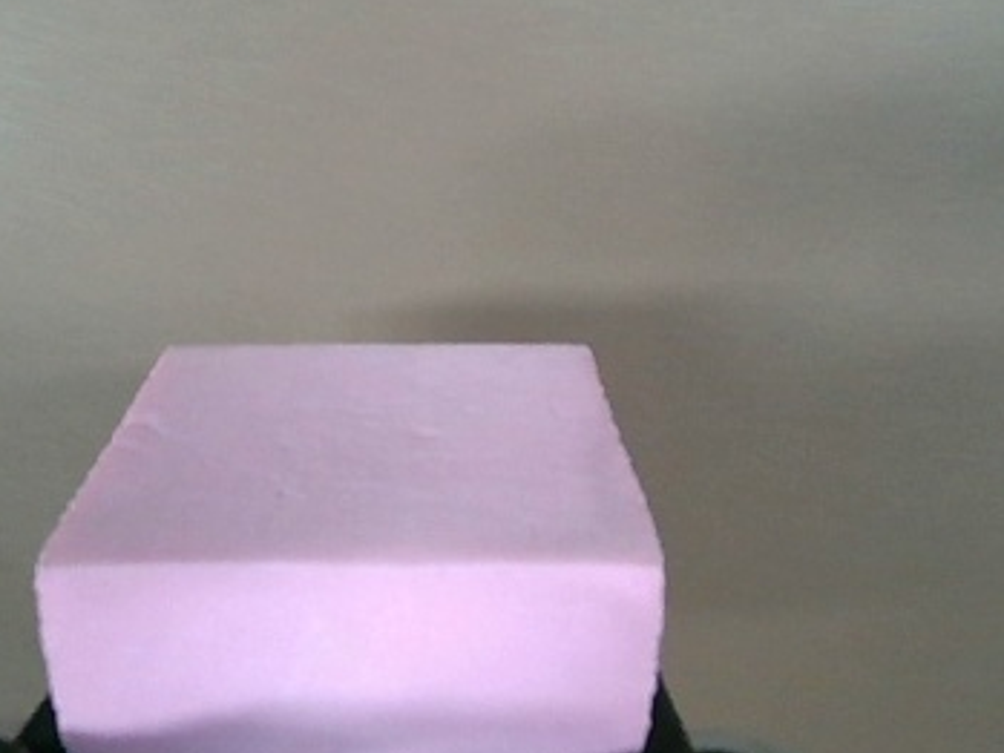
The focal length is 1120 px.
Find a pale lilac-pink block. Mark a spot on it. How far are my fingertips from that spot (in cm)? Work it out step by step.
Where the fingertips would meet: at (373, 697), depth: about 16.4 cm
Pale lilac-pink block: at (355, 579), depth: about 10.9 cm
Ahead = object depth - fingertip depth = 10.9 - 16.4 = -5.5 cm
Right of the fingertips: about 0.2 cm
Down from the fingertips: about -3.3 cm
Straight-line distance = sqrt(ahead^2 + right^2 + down^2) = sqrt((-5.5)^2 + 0.2^2 + (-3.3)^2) = 6.4 cm
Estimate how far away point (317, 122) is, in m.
0.218
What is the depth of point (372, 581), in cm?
10.9
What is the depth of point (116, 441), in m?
0.132
